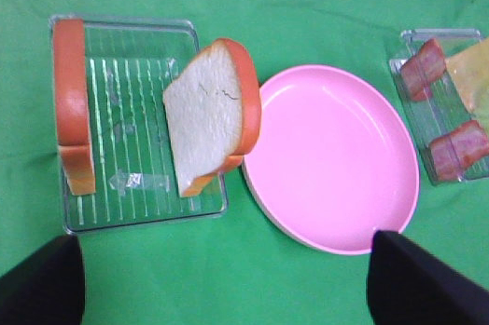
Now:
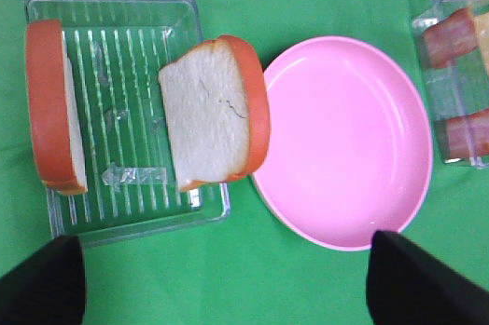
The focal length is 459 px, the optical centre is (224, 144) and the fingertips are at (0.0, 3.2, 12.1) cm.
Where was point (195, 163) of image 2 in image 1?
[195, 161]
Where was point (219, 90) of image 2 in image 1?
[215, 84]
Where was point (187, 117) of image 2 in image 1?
[188, 123]
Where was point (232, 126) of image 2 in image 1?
[228, 111]
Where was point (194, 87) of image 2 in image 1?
[194, 92]
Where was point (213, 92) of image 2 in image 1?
[210, 89]
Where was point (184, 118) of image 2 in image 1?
[185, 125]
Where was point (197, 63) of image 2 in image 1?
[196, 70]
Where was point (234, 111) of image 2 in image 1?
[229, 96]
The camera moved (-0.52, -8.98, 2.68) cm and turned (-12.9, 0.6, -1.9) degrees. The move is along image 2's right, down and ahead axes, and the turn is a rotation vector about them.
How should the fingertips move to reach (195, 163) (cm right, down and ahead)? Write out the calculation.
Match in image 1: (195, 161)
Lens distortion: small
Corrected for the turn = (195, 161) rotated by (12.9, -0.6, 1.9) degrees = (191, 56)
Disparity in y = 56 - 163 = -107 px
Pixels from centre = 56 - 144 = -88 px
Depth = (focal length × move down - pixels from centre × move ahead) / disparity = (459 × (-8.98) - (-88) × 2.68) / (-107) = (-4121.82 - (-235.84)) / (-107) = -3885.98 / (-107) = 36.3 cm
Right of the camera = (x - centre x) × depth / focal length = (195 - 224) × 36.3 / 459 = -2.3 cm
Down from the camera = (y - centre y) × depth / focal length = (163 - 144) × 36.3 / 459 = 1.5 cm
Offset = (right, down, depth) - fingertips = (-2.3, 1.5, 36.3) - (0.0, 3.2, 12.1) = (-2.3, -1.7, 24.2) cm
Between the fingers? no
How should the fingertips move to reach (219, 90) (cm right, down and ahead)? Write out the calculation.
Match in image 1: (215, 84)
Lens distortion: small
Corrected for the turn = (215, 84) rotated by (12.9, -0.6, 1.9) degrees = (213, -27)
Disparity in y = -27 - 90 = -117 px
Pixels from centre = -27 - 144 = -171 px
Depth = (focal length × move down - pixels from centre × move ahead) / disparity = (459 × (-8.98) - (-171) × 2.68) / (-117) = (-4121.82 - (-458.28)) / (-117) = -3663.54 / (-117) = 31.3 cm
Right of the camera = (x - centre x) × depth / focal length = (219 - 224) × 31.3 / 459 = -0.3 cm
Down from the camera = (y - centre y) × depth / focal length = (90 - 144) × 31.3 / 459 = -3.7 cm
Offset = (right, down, depth) - fingertips = (-0.3, -3.7, 31.3) - (0.0, 3.2, 12.1) = (-0.3, -6.9, 19.2) cm
Between the fingers? no
